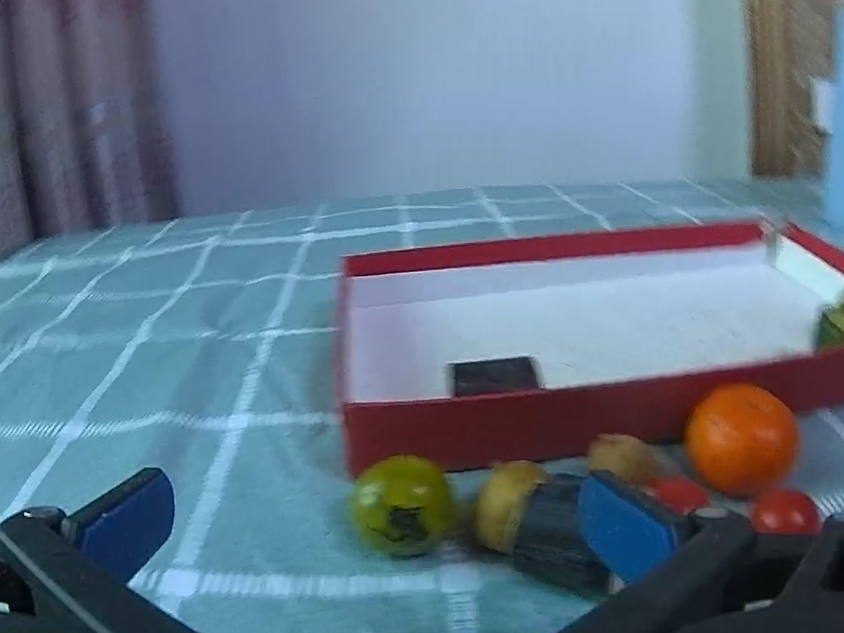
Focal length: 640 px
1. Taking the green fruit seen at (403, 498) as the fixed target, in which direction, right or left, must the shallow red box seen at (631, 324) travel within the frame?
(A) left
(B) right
A
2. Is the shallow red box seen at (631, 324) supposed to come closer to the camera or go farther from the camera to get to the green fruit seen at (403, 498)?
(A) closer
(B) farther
A
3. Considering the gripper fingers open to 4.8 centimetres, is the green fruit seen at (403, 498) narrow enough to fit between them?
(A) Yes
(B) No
A
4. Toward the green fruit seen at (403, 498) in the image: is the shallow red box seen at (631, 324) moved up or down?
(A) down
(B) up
A
